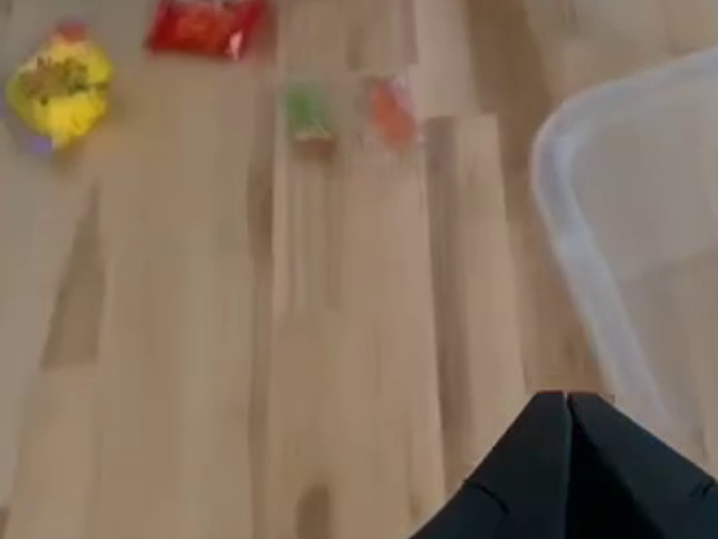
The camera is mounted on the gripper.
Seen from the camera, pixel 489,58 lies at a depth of 17.3 inches.
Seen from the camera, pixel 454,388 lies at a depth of 14.4 inches.
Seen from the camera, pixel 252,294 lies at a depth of 16.2 inches.
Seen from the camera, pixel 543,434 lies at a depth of 3.3 inches.
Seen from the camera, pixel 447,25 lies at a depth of 18.0 inches.
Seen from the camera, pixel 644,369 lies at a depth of 13.6 inches.
